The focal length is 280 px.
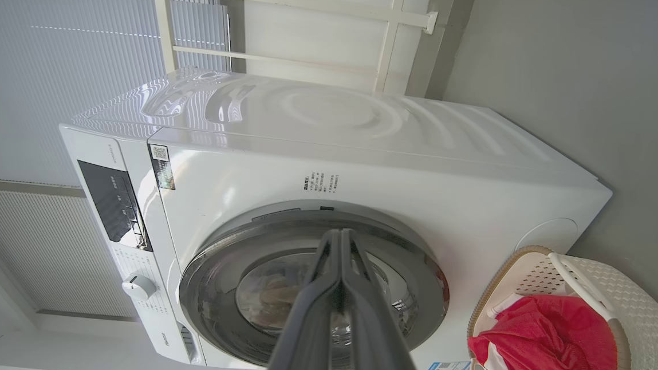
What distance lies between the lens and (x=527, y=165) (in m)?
0.438

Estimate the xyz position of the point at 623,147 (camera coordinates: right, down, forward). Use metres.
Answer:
(0.443, -0.057, 0.404)

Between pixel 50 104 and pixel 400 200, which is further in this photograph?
pixel 50 104

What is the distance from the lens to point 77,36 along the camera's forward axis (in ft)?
3.492

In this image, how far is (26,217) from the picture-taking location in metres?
1.450

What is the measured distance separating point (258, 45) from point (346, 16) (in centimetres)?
35.5

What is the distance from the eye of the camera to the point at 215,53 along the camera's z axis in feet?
3.610

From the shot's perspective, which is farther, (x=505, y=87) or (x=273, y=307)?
(x=505, y=87)

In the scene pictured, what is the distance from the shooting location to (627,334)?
279 millimetres

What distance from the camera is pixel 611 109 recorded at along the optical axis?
0.428m

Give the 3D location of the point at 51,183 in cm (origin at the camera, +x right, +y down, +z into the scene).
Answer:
(-141.5, -0.8, 139.1)

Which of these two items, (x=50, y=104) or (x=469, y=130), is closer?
(x=469, y=130)

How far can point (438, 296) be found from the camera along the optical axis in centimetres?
46.4

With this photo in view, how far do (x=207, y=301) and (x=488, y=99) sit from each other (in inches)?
32.59

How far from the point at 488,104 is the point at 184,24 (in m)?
1.094

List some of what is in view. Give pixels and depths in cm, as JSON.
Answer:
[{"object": "door", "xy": [271, 291], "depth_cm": 53.6}]

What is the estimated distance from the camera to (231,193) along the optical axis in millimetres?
404

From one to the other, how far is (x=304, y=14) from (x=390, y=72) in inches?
15.52
